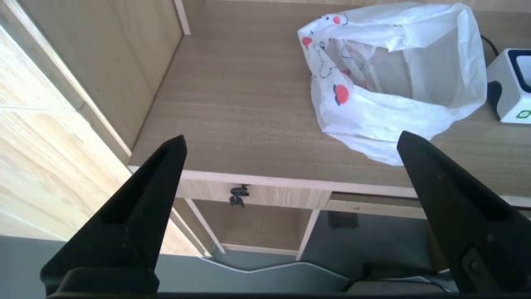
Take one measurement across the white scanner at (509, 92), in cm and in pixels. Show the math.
Real size ≈ 12.4 cm
Endpoints: (509, 48), (509, 123)
Size in the image = 123 − 48 = 75 px
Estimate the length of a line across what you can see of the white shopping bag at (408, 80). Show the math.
Real size ≈ 26.8 cm
Endpoints: (311, 100), (486, 65)
Size in the image = √((486 − 311)² + (100 − 65)²) = 178 px
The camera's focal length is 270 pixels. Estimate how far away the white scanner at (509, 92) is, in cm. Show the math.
Distance = focal length × real size ÷ size in the image = 270 × 12.4 ÷ 75 = 44.6 cm
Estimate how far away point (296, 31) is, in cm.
58.7
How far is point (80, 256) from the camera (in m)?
0.070
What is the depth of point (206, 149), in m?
0.420
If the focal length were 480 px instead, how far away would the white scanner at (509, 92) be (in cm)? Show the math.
Distance = focal length × real size ÷ size in the image = 480 × 12.4 ÷ 75 = 79.4 cm
